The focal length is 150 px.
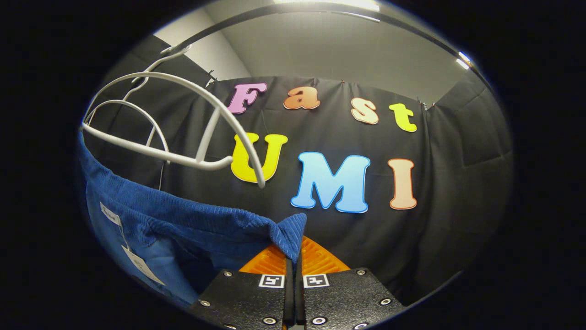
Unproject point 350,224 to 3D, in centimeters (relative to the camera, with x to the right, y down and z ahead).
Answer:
(24.3, 27.6, 55.7)

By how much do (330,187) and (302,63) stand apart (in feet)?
7.234

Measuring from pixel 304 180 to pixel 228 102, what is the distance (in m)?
0.800

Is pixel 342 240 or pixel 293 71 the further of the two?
pixel 293 71

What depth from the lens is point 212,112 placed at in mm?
821

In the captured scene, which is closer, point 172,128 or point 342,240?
point 342,240

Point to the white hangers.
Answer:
[183,118]

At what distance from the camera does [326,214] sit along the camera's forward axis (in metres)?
0.590

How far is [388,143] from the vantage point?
2.130 ft

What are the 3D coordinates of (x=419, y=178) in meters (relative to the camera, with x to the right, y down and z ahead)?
(0.661, 0.064, 0.560)

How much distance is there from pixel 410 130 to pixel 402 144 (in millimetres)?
155

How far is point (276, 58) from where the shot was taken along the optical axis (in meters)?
1.674

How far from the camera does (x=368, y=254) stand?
19.39 inches

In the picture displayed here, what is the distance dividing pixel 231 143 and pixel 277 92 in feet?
1.587

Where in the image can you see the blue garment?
(183, 220)

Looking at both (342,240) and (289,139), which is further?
(289,139)

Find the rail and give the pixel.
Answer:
(321, 7)

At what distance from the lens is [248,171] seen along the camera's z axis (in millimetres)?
705

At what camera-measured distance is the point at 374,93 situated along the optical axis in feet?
2.558

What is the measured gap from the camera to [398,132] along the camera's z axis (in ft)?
2.167
